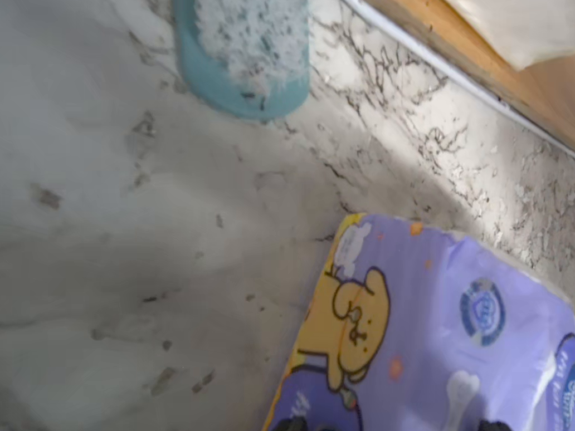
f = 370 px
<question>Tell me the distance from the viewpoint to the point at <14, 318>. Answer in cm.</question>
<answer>9.1 cm</answer>
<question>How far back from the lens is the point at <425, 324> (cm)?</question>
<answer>7.6 cm</answer>
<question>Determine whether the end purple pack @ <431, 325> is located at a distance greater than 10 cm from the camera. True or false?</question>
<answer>False</answer>
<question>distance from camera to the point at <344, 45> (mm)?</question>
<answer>123 mm</answer>
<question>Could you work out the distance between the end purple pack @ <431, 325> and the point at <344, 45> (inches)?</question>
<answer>3.5 in</answer>
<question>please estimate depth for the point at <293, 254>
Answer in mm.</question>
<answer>120 mm</answer>
